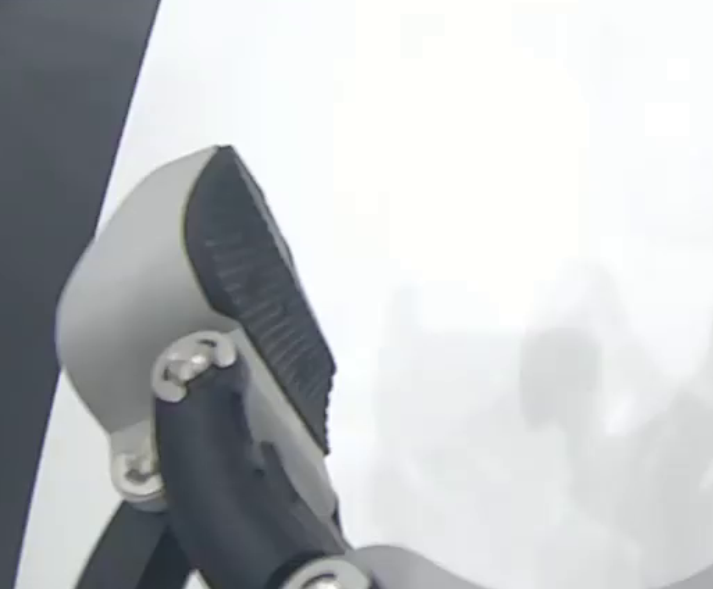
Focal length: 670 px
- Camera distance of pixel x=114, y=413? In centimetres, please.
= 9.9
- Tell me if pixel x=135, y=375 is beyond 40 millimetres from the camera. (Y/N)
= Y
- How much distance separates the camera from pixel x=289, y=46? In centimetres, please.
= 30.2
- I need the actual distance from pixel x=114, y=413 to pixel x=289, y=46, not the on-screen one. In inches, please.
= 9.4
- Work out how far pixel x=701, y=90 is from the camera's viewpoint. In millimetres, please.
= 222
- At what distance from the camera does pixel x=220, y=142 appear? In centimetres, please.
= 30.0
